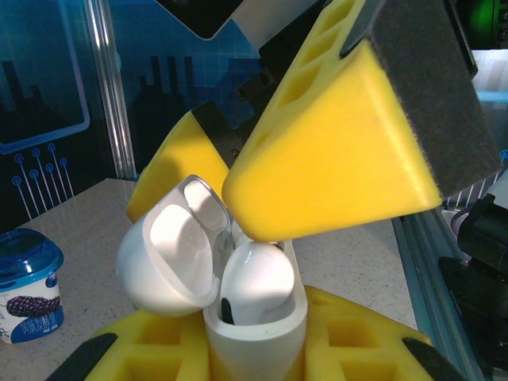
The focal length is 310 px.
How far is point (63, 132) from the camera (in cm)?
67.3
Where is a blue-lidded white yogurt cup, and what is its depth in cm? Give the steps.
Pixel: (30, 258)
Opposite edges: (31, 230), (31, 339)
Size in the image = 339 - 230 = 109 px
True size ≈ 12.7 cm
Depth = focal length × true size / size in the image = 310 × 12.7 / 109 = 36.1 cm
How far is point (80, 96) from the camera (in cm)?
70.6
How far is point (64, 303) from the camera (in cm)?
41.5
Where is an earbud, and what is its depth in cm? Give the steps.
Pixel: (258, 278)
Opposite edges: (252, 324), (262, 243)
Size in the image = √((262 - 252)² + (324 - 243)²) = 82 px
True size ≈ 1.5 cm
Depth = focal length × true size / size in the image = 310 × 1.5 / 82 = 5.7 cm
